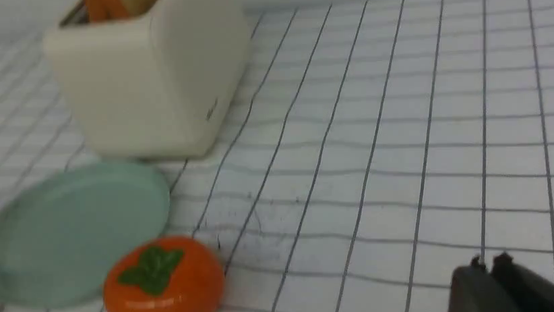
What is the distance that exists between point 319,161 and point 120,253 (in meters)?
0.20

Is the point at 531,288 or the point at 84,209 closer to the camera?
the point at 531,288

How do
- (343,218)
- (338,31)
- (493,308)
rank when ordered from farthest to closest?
(338,31) → (343,218) → (493,308)

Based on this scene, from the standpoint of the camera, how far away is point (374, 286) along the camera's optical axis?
45.7cm

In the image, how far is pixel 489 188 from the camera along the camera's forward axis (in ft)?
1.67

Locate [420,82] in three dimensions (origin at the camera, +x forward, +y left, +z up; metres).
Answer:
(0.644, -0.149, 0.076)

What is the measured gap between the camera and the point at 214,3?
2.096 feet

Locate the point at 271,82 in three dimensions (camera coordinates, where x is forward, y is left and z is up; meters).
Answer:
(0.716, 0.006, 0.086)

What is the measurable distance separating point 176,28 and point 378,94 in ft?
0.74

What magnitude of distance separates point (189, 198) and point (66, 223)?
124mm

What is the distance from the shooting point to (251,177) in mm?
587

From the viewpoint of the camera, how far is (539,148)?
0.53 metres

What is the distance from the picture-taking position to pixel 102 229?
1.865 feet

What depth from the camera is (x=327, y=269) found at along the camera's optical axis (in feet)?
1.57

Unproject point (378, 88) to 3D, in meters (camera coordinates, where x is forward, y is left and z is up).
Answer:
(0.656, -0.107, 0.072)

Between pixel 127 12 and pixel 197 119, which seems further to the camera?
pixel 197 119

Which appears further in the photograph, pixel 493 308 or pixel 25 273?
pixel 25 273

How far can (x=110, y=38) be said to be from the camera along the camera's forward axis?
0.52 m

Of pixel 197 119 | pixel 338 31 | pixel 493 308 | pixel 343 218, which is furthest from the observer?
pixel 338 31

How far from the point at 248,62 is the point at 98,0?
0.26m

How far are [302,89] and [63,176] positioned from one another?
27.6 cm

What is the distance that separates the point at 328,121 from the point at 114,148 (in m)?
0.22

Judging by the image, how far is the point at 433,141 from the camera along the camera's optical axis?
1.862ft
